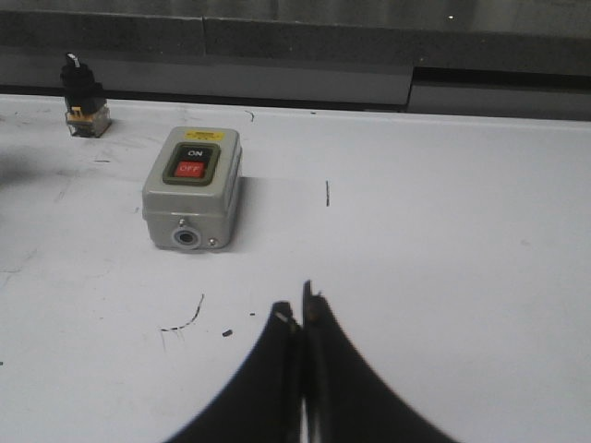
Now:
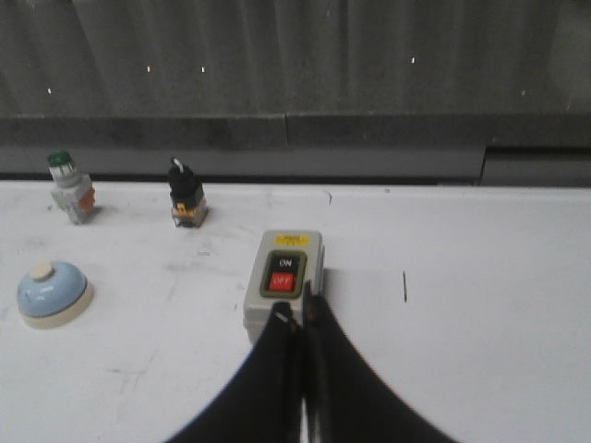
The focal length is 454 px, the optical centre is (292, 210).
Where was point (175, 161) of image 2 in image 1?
[71, 55]
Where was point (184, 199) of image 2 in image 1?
[81, 102]
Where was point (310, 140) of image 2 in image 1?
[231, 50]
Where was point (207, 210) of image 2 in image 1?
[110, 122]
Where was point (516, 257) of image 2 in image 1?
[438, 172]
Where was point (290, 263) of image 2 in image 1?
[201, 153]
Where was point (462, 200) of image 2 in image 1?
[387, 124]
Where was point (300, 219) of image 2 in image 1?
hidden
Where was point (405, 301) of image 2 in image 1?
[328, 206]
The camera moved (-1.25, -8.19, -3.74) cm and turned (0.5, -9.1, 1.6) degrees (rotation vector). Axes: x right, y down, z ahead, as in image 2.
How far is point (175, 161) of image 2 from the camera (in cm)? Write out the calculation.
Match in image 1: (71, 55)
Lens distortion: small
Without the rotation = (71, 55) rotated by (-0.5, 9.1, -1.6) degrees = (151, 74)
Disparity in y = 74 - 161 = -87 px
Pixels from centre = 74 - 210 = -136 px
Depth = (focal length × move down - pixels from centre × move ahead) / disparity = (454 × (-8.19) - (-136) × (-3.74)) / (-87) = (-3718.26 - 508.64) / (-87) = -4226.9 / (-87) = 48.6 cm
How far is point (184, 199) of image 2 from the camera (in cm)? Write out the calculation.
Match in image 1: (81, 102)
Lens distortion: small
Without the rotation = (81, 102) rotated by (-0.5, 9.1, -1.6) degrees = (161, 117)
Disparity in y = 117 - 199 = -82 px
Pixels from centre = 117 - 210 = -93 px
Depth = (focal length × move down - pixels from centre × move ahead) / disparity = (454 × (-8.19) - (-93) × (-3.74)) / (-82) = (-3718.26 - 347.82) / (-82) = -4066.08 / (-82) = 49.6 cm
